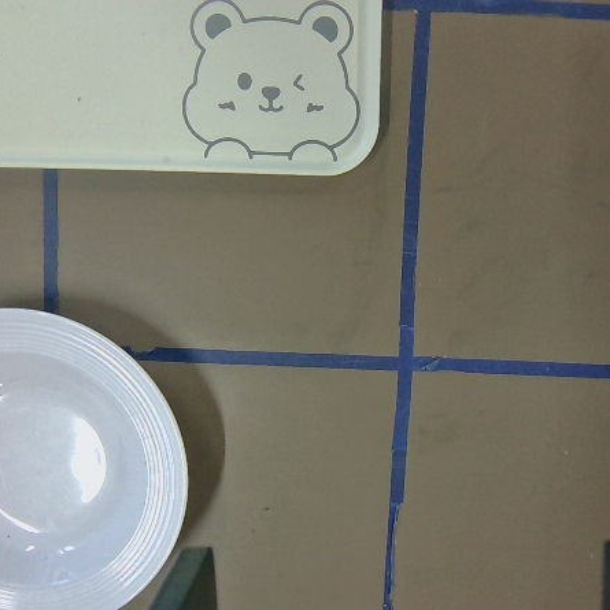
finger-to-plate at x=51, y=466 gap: 36.8 cm
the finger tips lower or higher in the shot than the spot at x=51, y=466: lower
